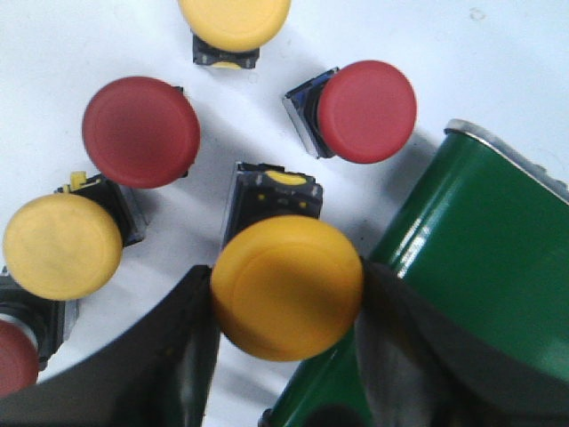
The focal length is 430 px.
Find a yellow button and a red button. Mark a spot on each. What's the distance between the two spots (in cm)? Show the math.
Yellow button: at (62, 239), depth ≈ 15.0 cm
Red button: at (140, 124), depth ≈ 14.8 cm
Offset across the image ≈ 4.8 cm
Depth offset = 15.0 − 14.8 = 0.2 cm
Total distance = √(offset across the image² + depth offset²) = √(4.8² + 0.2²) = 4.8 cm
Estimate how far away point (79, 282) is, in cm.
15.4
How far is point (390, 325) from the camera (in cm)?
9.8
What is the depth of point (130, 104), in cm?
14.6
